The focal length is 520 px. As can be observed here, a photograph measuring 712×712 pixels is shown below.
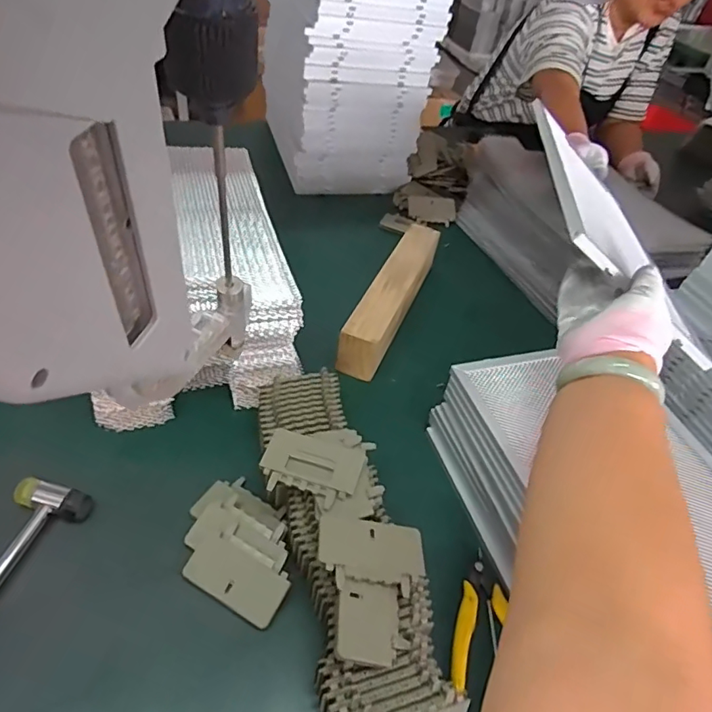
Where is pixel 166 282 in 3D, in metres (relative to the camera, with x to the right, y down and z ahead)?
(-0.055, -0.021, 0.150)

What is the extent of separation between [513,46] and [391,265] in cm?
82.0

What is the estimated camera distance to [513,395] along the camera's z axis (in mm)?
503

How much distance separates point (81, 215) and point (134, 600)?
40.2 cm

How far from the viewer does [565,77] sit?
93.5cm

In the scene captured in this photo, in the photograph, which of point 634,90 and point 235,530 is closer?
point 235,530

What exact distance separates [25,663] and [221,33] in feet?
1.439

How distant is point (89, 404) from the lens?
20.43 inches

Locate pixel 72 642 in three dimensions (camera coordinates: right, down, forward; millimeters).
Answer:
(-213, 215, 388)

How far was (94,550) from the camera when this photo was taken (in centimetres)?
44.2

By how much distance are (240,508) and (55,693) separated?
0.180m

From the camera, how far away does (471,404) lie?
1.656 feet

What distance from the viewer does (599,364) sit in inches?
14.58

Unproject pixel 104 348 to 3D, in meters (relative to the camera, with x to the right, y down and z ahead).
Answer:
(-0.065, -0.002, 0.134)

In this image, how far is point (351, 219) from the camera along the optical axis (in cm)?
87.5

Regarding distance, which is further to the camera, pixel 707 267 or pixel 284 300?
pixel 707 267

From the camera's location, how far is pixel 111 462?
0.501 metres

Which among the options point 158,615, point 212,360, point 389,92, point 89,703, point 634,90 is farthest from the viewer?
point 634,90

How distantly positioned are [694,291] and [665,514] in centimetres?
42.2

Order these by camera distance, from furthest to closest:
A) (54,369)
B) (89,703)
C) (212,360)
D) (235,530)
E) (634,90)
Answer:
(634,90) → (212,360) → (235,530) → (89,703) → (54,369)

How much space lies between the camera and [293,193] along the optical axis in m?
0.915

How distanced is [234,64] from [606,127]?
134.3 cm

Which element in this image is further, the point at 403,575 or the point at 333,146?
the point at 333,146
